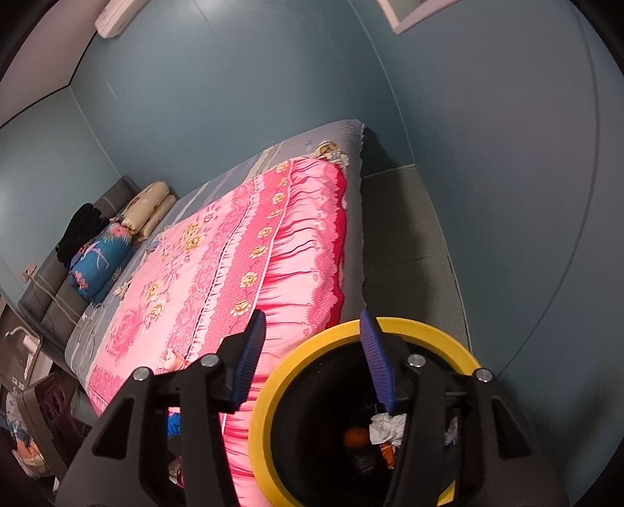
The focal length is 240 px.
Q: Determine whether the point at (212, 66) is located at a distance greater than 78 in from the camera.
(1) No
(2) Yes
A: (1)
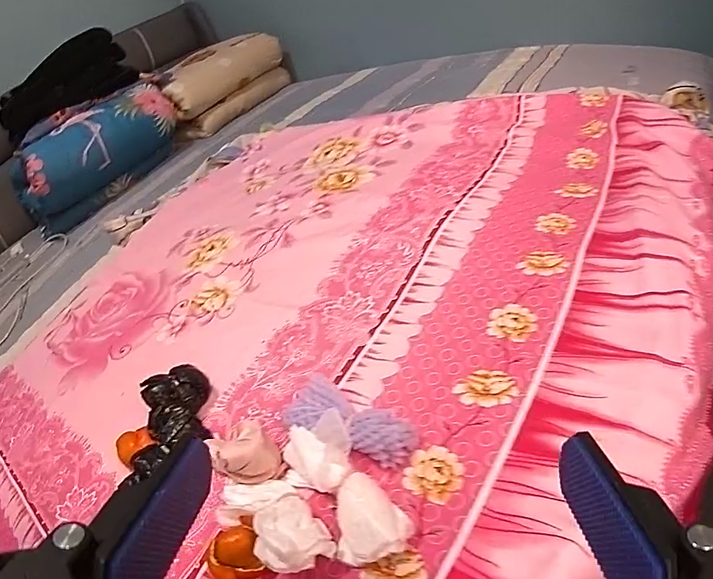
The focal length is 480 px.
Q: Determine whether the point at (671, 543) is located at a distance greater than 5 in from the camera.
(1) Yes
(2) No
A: (2)
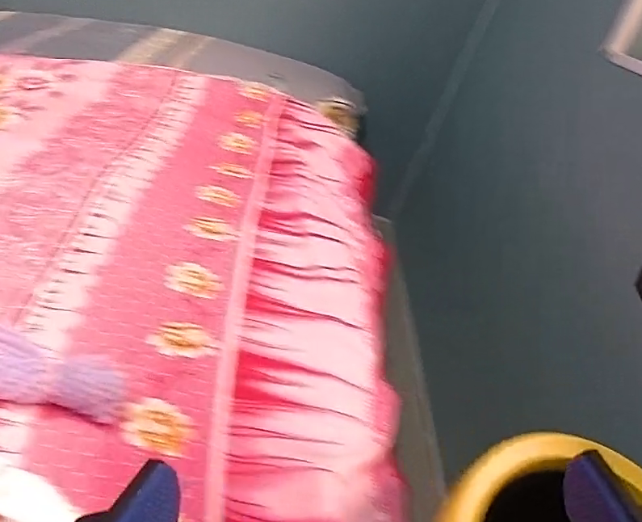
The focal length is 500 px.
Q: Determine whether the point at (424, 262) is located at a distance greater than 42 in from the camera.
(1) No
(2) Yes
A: (2)
